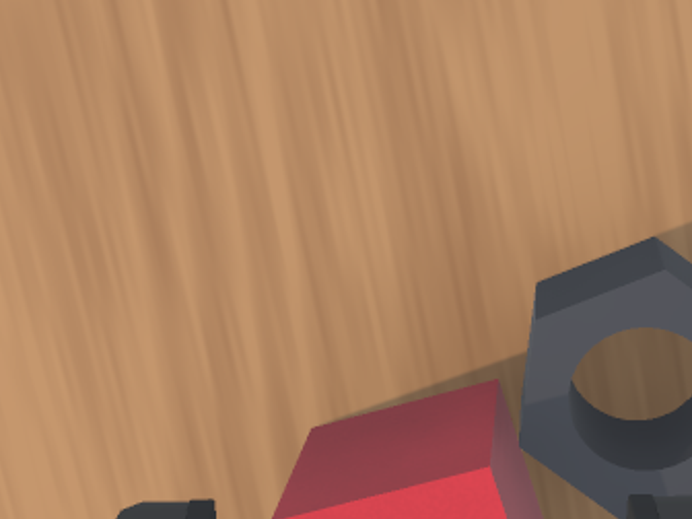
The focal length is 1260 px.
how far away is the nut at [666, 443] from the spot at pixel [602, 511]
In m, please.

Around 0.024 m

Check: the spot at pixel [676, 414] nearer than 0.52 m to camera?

Yes

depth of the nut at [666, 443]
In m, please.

Around 0.215 m

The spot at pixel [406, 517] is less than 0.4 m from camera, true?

Yes

